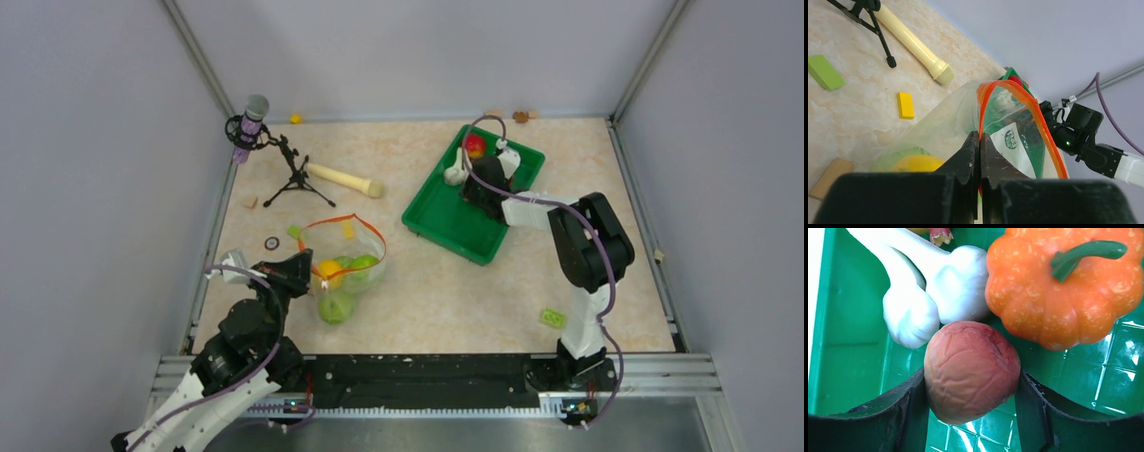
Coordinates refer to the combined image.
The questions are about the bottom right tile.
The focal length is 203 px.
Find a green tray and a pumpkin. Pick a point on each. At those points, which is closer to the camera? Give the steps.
Green tray: at (852, 363), depth ≈ 16.8 cm
Pumpkin: at (1067, 288), depth ≈ 9.2 cm
Depths: 9.2 < 16.8
Closer to the camera: pumpkin
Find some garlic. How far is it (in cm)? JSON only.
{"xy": [936, 288], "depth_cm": 15.2}
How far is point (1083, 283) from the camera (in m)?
0.089
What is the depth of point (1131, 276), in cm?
8.5
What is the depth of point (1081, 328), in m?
0.094
